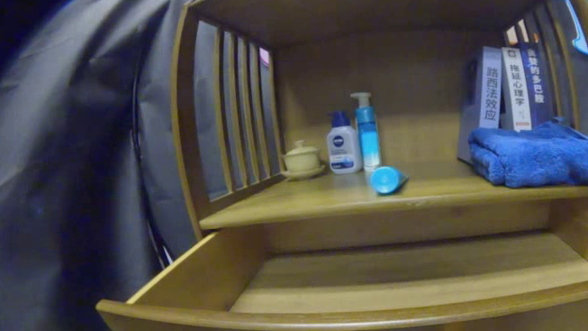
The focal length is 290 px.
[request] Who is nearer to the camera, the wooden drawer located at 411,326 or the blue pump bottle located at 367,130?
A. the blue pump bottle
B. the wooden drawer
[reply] B. the wooden drawer
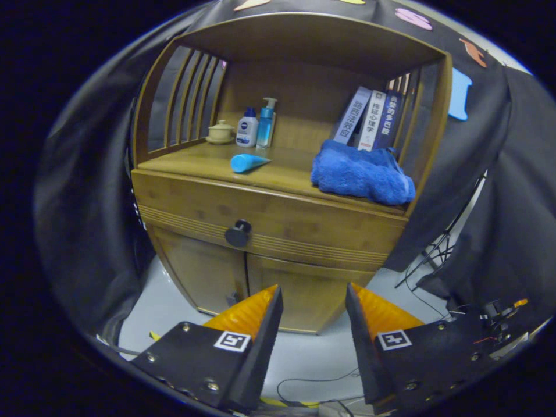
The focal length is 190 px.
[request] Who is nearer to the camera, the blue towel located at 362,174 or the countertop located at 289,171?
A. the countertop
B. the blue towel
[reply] B. the blue towel
